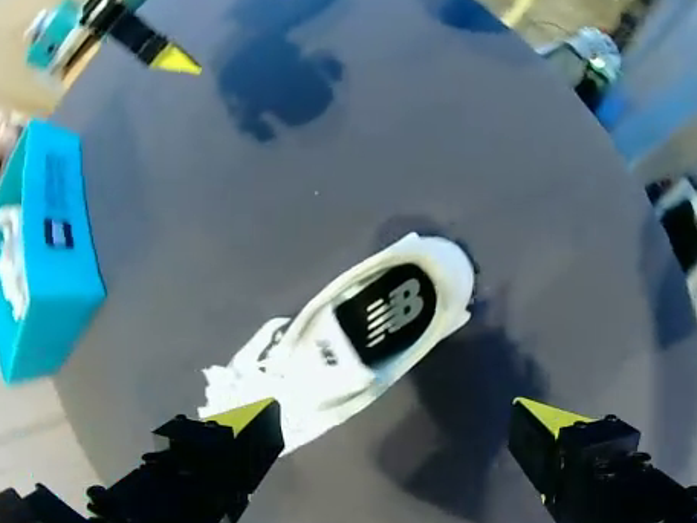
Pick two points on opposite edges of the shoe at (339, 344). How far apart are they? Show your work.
Physical size: about 7.7 cm
Edge pixels: (311, 300), (374, 400)
Size in the image = sqrt((374 - 311)^2 + (400 - 300)^2) = 118 px
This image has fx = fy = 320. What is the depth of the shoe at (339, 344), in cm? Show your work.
Depth = focal length * physical size / size in the image = 320 * 7.7 / 118 = 20.9 cm
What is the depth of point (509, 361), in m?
0.285
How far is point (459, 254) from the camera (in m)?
0.202
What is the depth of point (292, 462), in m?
0.296
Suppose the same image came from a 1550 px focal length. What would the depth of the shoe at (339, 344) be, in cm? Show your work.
Depth = focal length * physical size / size in the image = 1550 * 7.7 / 118 = 101.1 cm
